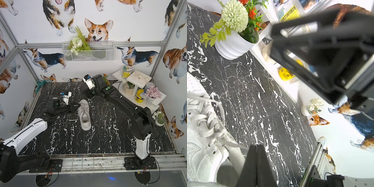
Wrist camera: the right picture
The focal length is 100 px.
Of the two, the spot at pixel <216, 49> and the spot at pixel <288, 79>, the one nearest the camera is the spot at pixel <216, 49>.
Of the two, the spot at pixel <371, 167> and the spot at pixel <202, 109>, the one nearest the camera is the spot at pixel <202, 109>.
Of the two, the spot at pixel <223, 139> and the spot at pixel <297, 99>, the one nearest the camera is the spot at pixel <223, 139>.
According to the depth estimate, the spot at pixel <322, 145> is 30.3in from the camera.
